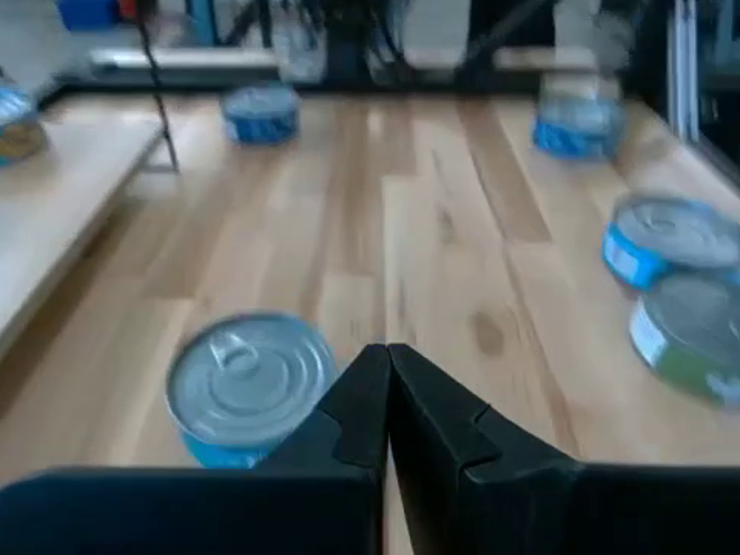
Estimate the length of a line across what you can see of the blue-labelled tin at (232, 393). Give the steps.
Actual size ≈ 8.7 cm
Opposite edges: (184, 442), (304, 322)
Apparent size = sqrt((304 - 184)^2 + (442 - 322)^2) = 170 px
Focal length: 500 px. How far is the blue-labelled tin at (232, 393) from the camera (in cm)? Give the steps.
Distance from the camera = focal length * actual size / apparent size = 500 * 8.7 / 170 = 25.6 cm
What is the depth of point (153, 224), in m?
0.42
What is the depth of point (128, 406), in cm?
27.8
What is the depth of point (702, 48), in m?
0.54
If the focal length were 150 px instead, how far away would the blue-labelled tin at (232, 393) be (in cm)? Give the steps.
Distance from the camera = focal length * actual size / apparent size = 150 * 8.7 / 170 = 7.7 cm
